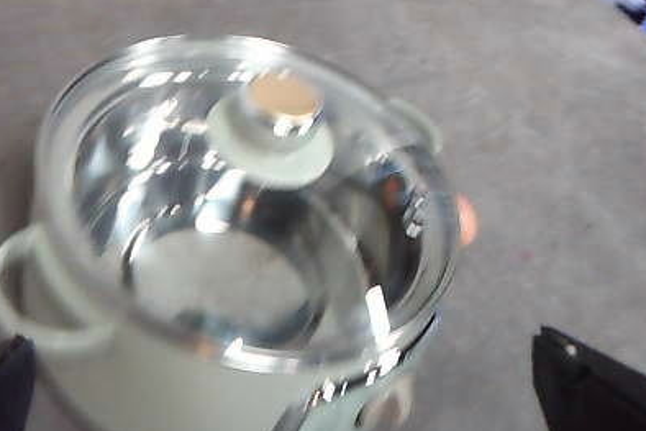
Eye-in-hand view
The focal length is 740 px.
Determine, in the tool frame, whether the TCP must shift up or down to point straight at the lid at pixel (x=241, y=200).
down
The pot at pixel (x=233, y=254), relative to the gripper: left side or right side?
left
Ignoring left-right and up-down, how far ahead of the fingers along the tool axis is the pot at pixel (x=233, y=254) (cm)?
36.7cm
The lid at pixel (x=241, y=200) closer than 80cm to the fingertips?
yes
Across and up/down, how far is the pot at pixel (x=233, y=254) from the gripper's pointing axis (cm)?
3.6cm left, 14.6cm down
